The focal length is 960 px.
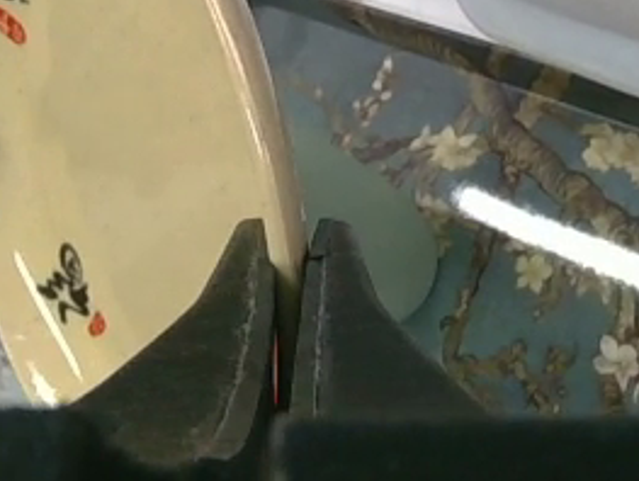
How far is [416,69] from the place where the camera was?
1.380ft

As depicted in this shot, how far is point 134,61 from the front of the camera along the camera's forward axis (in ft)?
0.599

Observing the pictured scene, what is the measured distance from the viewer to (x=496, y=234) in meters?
0.378

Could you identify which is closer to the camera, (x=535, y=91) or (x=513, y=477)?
(x=513, y=477)

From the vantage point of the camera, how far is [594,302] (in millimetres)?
348

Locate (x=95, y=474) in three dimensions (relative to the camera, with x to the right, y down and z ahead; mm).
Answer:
(-9, 10, 42)

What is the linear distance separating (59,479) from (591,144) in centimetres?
34.5

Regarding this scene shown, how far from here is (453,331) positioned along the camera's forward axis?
1.252ft

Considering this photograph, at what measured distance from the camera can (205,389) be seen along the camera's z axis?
0.279ft

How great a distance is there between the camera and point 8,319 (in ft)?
0.779

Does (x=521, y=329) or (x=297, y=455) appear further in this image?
(x=521, y=329)

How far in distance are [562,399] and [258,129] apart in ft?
0.837

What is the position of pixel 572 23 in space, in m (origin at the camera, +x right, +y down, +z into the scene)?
(0.072, -0.062, 0.266)

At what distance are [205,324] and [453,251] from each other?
0.294 meters

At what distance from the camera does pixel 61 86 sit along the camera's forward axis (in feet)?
0.693

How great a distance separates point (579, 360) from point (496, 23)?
13.4 centimetres

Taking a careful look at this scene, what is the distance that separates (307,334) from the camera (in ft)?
0.327

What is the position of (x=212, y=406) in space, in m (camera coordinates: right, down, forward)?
(-0.009, 0.013, 0.081)

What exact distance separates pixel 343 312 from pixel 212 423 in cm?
3.1

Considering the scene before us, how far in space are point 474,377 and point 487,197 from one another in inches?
2.77
